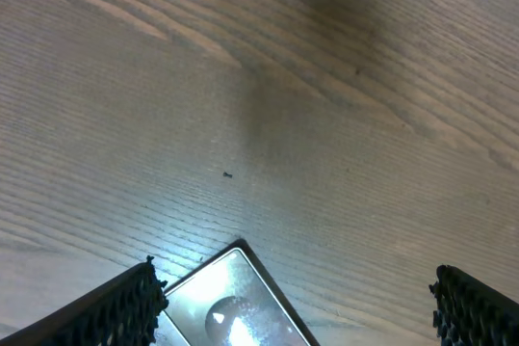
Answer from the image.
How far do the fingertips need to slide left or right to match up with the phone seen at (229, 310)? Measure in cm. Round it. 6 left
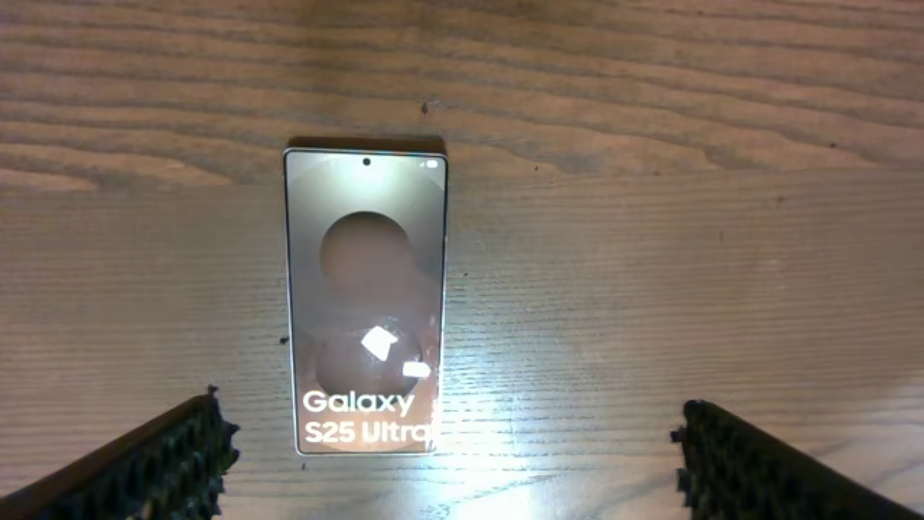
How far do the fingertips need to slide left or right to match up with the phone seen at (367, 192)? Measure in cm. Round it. 5 left
